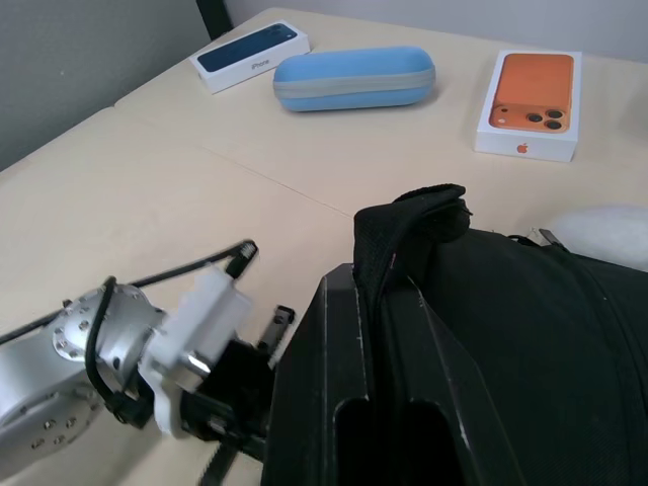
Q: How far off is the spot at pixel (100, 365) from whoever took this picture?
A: 21.4 centimetres
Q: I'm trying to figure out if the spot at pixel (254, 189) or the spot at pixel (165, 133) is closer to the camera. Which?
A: the spot at pixel (254, 189)
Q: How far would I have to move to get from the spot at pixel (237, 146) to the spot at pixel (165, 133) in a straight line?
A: 12.4 centimetres
